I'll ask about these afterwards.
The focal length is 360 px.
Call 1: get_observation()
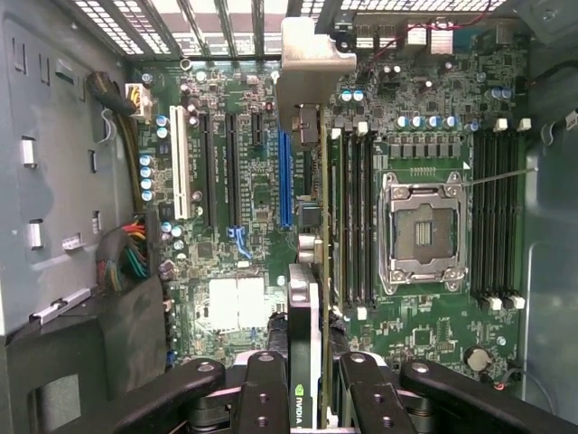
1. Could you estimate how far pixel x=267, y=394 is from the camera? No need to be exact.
0.09 m
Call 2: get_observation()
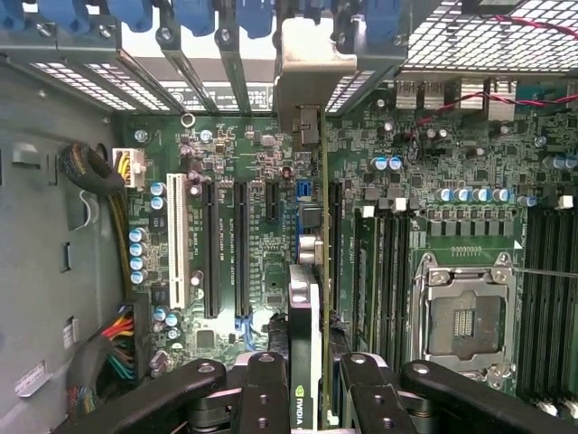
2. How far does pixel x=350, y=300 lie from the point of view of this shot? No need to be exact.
0.25 m
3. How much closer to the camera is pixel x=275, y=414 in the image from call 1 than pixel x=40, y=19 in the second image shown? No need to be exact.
0.04 m
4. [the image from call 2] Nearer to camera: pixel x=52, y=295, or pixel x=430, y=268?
Pixel x=52, y=295
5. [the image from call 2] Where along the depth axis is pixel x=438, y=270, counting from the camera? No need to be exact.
0.24 m
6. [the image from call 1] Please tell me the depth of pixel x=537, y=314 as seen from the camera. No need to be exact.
0.30 m
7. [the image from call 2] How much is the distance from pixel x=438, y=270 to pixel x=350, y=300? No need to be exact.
0.06 m
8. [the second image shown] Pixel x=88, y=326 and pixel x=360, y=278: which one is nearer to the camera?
Pixel x=88, y=326
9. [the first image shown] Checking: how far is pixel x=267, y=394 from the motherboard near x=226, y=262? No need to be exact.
0.21 m
